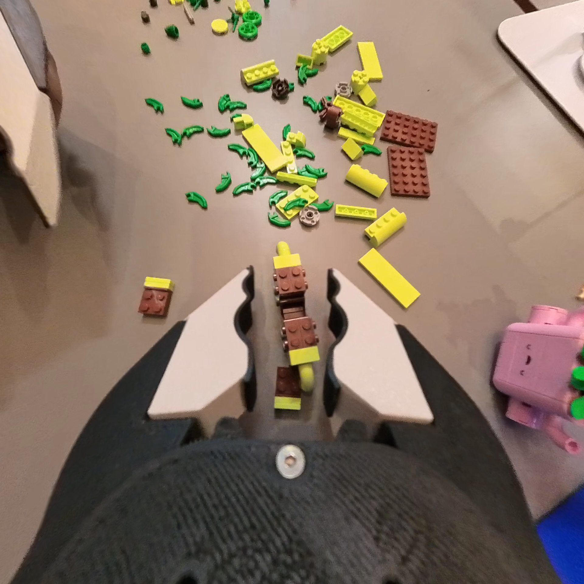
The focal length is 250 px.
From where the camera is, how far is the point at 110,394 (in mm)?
67

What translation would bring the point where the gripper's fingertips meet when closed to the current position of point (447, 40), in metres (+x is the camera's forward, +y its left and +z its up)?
(0.106, -0.165, 0.252)

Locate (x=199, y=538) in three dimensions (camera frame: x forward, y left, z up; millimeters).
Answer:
(40, 15, -40)

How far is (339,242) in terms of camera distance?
0.189 meters

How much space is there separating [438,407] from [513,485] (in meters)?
0.018

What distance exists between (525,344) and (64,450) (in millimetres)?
278

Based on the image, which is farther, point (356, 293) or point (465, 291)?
point (465, 291)

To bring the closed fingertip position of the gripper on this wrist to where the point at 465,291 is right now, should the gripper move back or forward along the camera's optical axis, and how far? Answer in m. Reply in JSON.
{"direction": "forward", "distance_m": 0.031}

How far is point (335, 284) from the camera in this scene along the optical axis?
0.119 metres

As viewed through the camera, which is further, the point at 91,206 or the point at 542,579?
the point at 91,206

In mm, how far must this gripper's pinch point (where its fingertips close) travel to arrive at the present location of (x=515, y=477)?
124

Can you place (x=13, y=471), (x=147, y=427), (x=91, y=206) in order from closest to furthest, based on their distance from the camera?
(x=147, y=427) < (x=13, y=471) < (x=91, y=206)

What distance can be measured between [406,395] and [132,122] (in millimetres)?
277

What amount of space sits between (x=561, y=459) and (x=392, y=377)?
7.18 inches

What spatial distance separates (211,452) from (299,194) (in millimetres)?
181

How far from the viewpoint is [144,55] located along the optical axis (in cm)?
22.8

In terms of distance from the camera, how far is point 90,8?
24.0 centimetres

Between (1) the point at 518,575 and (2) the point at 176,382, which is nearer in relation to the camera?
(1) the point at 518,575

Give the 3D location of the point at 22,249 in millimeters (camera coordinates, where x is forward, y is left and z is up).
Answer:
(172, 190, 30)

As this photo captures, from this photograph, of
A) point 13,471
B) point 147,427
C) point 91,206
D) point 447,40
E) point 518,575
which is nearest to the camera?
point 518,575

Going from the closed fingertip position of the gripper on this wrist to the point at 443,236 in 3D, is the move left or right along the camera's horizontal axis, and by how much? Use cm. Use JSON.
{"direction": "right", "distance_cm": 12.1}

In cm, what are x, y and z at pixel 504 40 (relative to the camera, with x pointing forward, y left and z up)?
(25.8, -22.4, 26.5)

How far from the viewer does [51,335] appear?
0.158 m

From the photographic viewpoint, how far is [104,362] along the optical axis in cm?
15.6

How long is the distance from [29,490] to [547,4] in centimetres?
64.6

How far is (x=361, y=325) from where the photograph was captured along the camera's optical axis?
91 millimetres

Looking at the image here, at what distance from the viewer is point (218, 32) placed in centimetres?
23.9
